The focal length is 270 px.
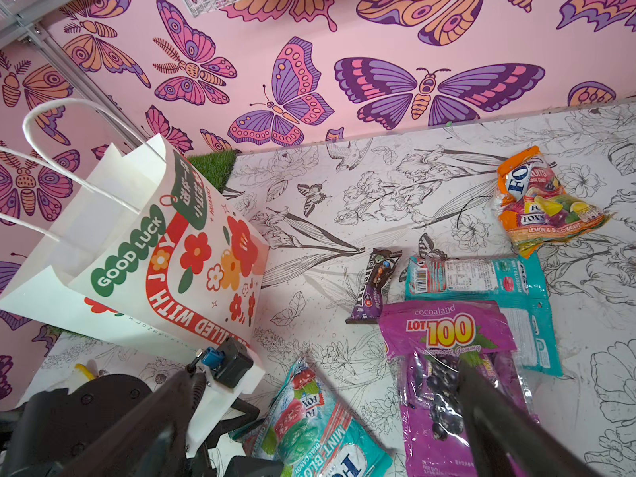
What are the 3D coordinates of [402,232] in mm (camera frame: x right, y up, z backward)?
(144, 10, -456)

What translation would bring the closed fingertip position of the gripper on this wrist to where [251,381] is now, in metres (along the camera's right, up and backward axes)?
(-0.068, -0.083, -0.175)

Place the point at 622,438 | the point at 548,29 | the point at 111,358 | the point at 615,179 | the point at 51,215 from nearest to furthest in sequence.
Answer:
the point at 622,438 → the point at 615,179 → the point at 548,29 → the point at 111,358 → the point at 51,215

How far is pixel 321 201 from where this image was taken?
1.821 feet

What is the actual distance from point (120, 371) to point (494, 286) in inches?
24.63

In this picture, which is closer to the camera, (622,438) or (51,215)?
(622,438)

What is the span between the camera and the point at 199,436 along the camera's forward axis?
0.251 metres

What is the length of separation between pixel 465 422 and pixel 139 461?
10.1cm

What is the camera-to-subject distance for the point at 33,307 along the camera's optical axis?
268 millimetres

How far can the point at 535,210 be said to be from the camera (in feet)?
1.137

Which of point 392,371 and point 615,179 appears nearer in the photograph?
point 392,371

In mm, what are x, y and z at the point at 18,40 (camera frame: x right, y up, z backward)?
(-642, 396, -579)

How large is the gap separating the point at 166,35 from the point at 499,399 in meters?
0.751

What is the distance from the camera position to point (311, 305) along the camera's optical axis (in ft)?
1.453

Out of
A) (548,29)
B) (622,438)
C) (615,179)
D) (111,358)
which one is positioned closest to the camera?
(622,438)

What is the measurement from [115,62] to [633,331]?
1.021m

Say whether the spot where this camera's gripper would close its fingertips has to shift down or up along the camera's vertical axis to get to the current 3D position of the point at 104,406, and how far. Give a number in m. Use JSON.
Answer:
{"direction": "down", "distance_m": 0.056}

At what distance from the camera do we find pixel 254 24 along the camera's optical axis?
50.8 centimetres

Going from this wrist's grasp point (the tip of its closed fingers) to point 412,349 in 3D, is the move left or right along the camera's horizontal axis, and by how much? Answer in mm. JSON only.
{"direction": "right", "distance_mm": 101}

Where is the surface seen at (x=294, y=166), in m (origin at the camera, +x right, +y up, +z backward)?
(-0.055, 0.163, -0.643)

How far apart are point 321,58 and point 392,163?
0.796 ft

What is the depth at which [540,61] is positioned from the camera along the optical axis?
459mm

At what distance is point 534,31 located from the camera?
430mm

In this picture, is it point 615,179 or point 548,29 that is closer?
point 615,179

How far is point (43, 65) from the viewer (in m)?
0.622

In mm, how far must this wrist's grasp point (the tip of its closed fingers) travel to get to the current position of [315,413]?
288

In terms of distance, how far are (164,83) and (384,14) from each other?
52.7 centimetres
